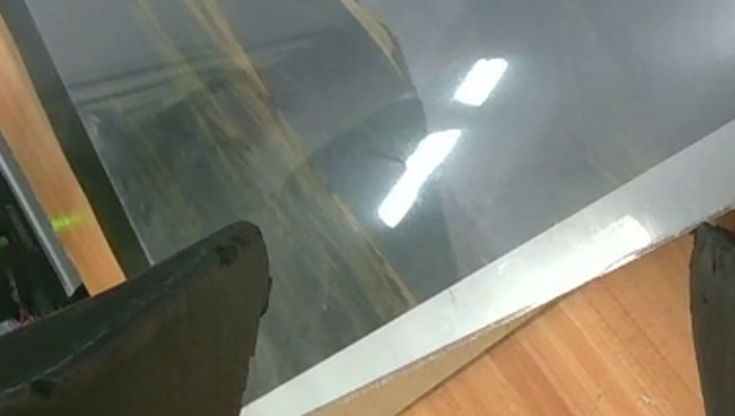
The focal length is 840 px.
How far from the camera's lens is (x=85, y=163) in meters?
0.40

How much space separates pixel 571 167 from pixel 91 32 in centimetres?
23.8

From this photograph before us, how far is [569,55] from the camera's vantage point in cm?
15.4

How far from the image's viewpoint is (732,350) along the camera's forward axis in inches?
4.30

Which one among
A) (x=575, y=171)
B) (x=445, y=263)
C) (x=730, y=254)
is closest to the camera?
(x=730, y=254)

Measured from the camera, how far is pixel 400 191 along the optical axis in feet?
0.69

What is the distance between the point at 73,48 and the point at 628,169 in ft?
0.90

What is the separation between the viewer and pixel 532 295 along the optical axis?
18.5cm

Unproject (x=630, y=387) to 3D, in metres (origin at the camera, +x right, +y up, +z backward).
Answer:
(0.056, -0.038, -0.175)

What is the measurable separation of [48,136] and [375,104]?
269mm

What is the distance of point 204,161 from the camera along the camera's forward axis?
0.30m

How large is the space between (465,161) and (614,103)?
4.6 centimetres

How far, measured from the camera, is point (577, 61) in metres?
0.15

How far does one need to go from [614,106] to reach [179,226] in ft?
0.71

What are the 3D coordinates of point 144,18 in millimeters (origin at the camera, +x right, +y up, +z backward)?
(-75, 65, -297)

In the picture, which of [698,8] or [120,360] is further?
[698,8]

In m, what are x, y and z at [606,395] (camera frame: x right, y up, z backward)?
(0.053, -0.041, -0.182)

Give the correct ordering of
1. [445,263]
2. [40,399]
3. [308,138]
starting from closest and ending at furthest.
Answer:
[40,399] < [445,263] < [308,138]

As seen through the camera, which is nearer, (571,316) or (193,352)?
(193,352)

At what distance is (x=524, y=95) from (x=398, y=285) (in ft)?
0.25

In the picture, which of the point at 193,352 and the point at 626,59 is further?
the point at 626,59

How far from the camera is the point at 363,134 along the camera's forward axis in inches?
8.52

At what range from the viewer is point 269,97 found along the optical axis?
247 mm
